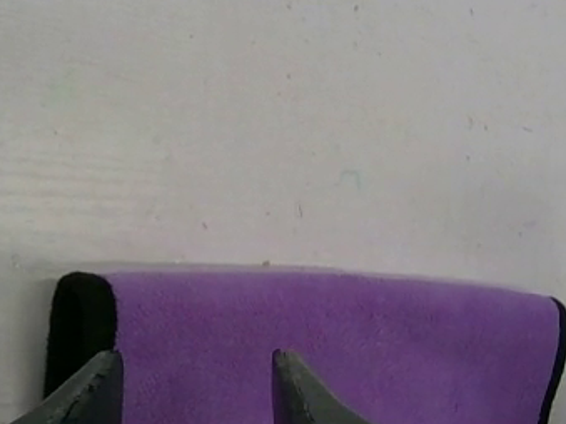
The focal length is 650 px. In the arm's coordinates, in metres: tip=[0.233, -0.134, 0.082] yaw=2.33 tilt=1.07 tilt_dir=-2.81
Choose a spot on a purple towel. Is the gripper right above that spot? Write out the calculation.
Purple towel: at (451, 366)
Going straight down, the gripper lands at: (89, 345)
Gap right in the picture ~ 0.192 m
Gap up in the picture ~ -0.018 m
Picture right, in the arm's axes = (cos(yaw), sin(yaw)) = (cos(2.33), sin(2.33)) = (-0.688, 0.725)
Picture up, in the arm's axes = (-sin(yaw), cos(yaw)) = (-0.725, -0.688)
Move = gap right * picture right + gap up * picture up = 0.192 * (-0.688, 0.725) + (-0.018) * (-0.725, -0.688) = (-0.119, 0.152) m
Target = tip + move = (0.233, -0.134) + (-0.119, 0.152) = (0.114, 0.018) m
Distance to move = sqrt((-0.119)**2 + 0.152**2) = 0.193 m
Lined up (within 0.02 m)? 0.193 >= 0.02, so no
